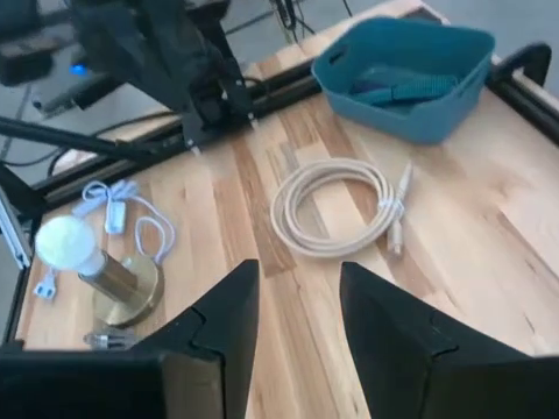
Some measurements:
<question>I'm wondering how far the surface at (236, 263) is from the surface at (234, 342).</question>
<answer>Approximately 40.4 centimetres</answer>
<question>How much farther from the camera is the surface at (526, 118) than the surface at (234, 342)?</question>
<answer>Approximately 39.4 centimetres</answer>
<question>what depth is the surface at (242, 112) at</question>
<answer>Approximately 60.3 centimetres</answer>
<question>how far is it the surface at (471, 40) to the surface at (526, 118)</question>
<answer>Approximately 11.7 centimetres</answer>
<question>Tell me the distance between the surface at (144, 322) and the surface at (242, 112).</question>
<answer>Approximately 34.6 centimetres</answer>
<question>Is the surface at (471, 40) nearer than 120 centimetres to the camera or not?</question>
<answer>Yes</answer>
